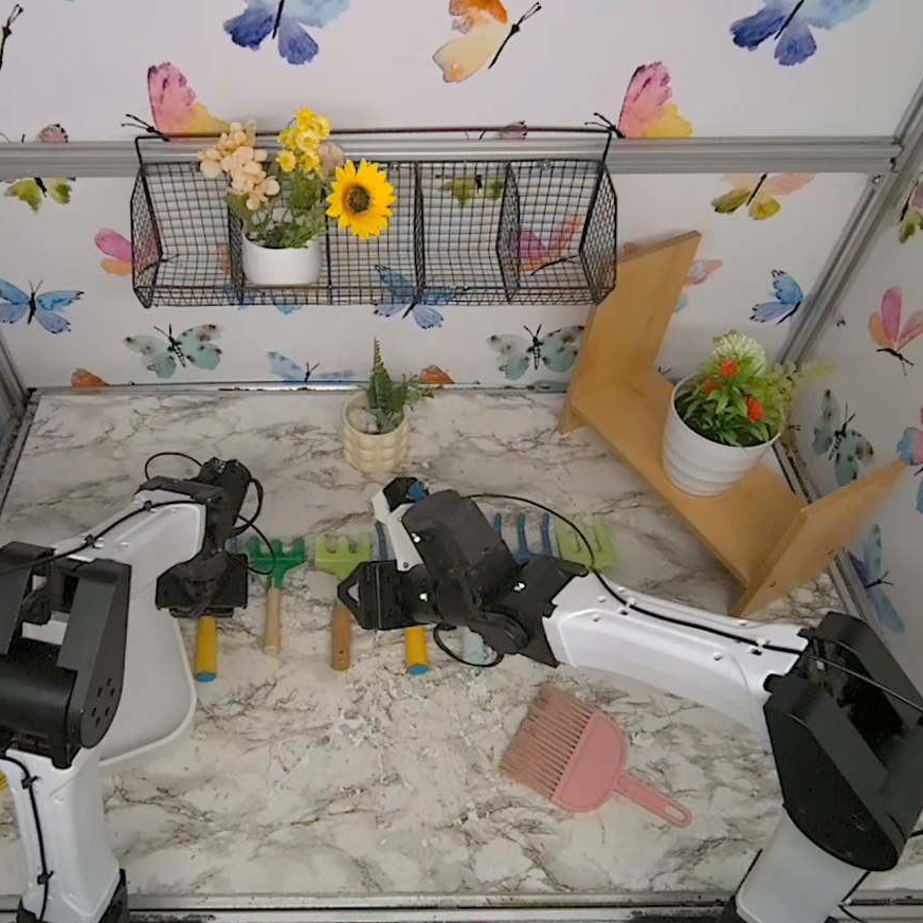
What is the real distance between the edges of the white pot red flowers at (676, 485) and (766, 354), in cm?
18.3
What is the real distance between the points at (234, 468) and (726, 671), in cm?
52.0
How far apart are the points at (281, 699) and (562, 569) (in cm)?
41.5
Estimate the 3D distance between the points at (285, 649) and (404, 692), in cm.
15.3
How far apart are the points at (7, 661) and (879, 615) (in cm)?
104.4
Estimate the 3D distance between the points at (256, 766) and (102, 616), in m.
0.42
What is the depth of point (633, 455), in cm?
105.7
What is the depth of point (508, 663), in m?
0.96
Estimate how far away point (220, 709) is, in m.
0.92
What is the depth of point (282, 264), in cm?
93.8
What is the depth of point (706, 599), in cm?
100.8
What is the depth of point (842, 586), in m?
1.04
